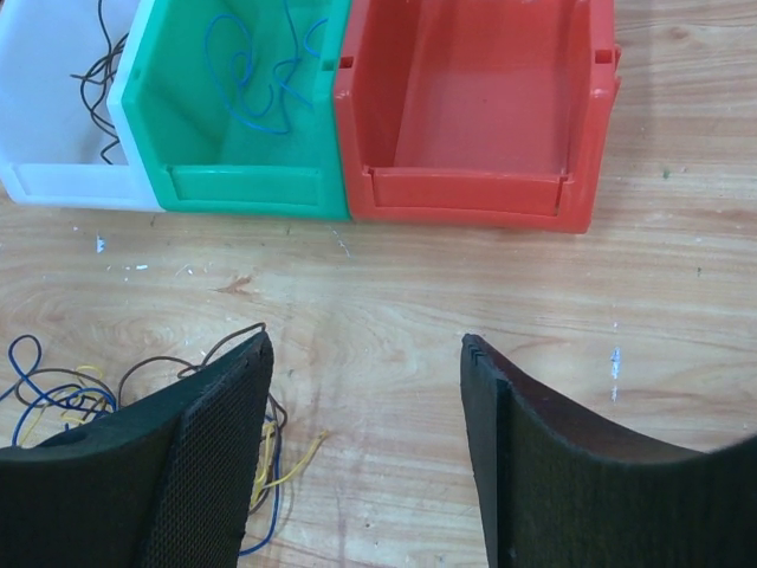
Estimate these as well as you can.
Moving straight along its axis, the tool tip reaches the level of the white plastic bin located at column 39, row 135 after 213 mm.
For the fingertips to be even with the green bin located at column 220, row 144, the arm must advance 205 mm.
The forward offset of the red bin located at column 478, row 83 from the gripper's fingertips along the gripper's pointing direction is 208 mm.
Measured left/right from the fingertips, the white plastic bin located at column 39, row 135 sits 231 mm left.
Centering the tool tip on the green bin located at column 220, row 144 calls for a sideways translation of 106 mm left.
